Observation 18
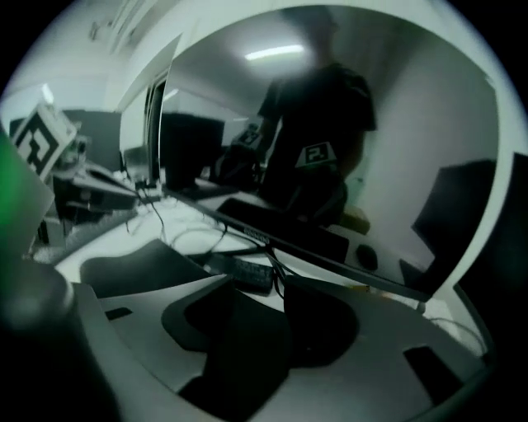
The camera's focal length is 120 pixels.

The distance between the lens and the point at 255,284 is 20.1 centimeters.
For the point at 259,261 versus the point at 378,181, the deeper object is the point at 259,261.
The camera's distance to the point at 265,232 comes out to 17.9 centimeters.
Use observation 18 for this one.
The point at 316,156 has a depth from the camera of 11.8 centimeters.
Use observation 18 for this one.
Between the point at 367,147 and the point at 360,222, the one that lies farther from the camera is the point at 360,222.
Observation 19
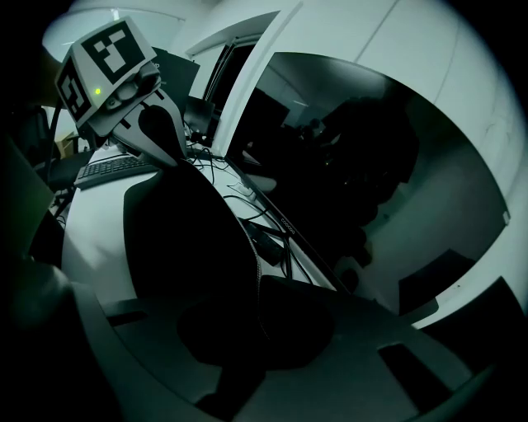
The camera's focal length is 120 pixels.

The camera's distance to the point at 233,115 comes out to 58.1 centimeters.
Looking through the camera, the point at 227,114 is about 59.2 centimeters away.
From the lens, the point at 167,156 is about 12.8 centimeters away.
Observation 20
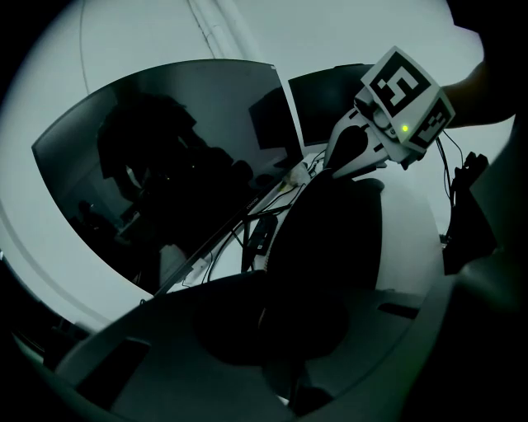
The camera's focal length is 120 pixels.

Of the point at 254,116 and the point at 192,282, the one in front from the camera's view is the point at 254,116.
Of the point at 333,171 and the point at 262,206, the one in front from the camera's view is the point at 333,171.
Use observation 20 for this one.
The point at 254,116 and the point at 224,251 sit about 39.4 centimeters from each other.
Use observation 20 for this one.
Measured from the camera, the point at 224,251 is 37.0 centimeters away.
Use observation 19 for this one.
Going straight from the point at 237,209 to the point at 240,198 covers 6.2 centimeters.
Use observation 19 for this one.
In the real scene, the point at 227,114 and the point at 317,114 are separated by 63.6 centimeters, point to point.
